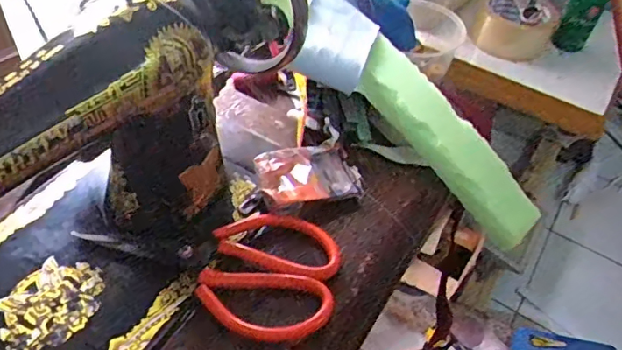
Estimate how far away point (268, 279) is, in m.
0.417
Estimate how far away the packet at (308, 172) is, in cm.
47.4
